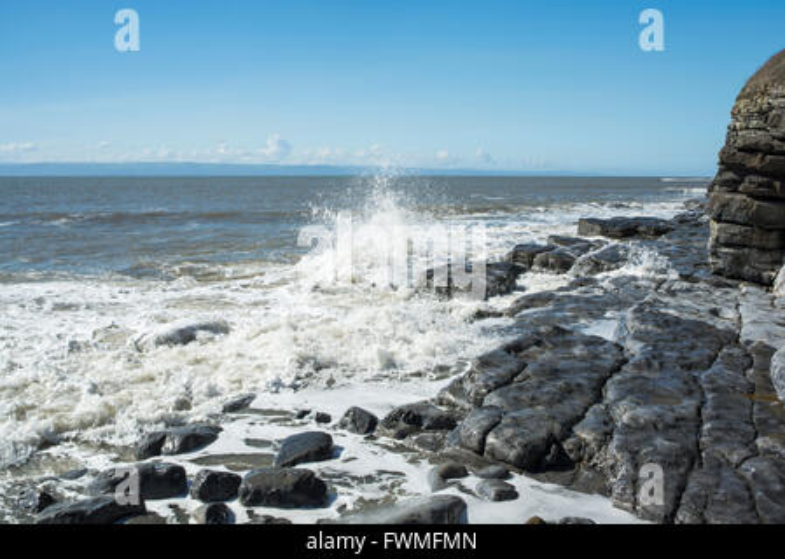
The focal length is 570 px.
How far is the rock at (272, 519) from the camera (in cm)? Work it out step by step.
Edges: (248, 519), (290, 521)
Real size: about 28.8 cm
Apparent size = sqrt((290 - 248)^2 + (521 - 519)^2) = 42 px
Depth = focal length * real size / apparent size = 570 * 28.8 / 42 = 390.9 cm
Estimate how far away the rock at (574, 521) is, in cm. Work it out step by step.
Edges: (557, 521), (595, 522)
Real size: about 26.3 cm
Apparent size = sqrt((595 - 557)^2 + (522 - 521)^2) = 38 px
Depth = focal length * real size / apparent size = 570 * 26.3 / 38 = 394.5 cm
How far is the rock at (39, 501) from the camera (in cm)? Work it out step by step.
Edges: (24, 501), (58, 501)
Real size: about 25.7 cm
Apparent size = 58 - 24 = 34 px
Depth = focal length * real size / apparent size = 570 * 25.7 / 34 = 430.9 cm
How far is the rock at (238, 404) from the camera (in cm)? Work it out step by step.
Edges: (221, 410), (256, 396)
Real size: about 40.7 cm
Apparent size = sqrt((256 - 221)^2 + (410 - 396)^2) = 38 px
Depth = focal length * real size / apparent size = 570 * 40.7 / 38 = 610.5 cm
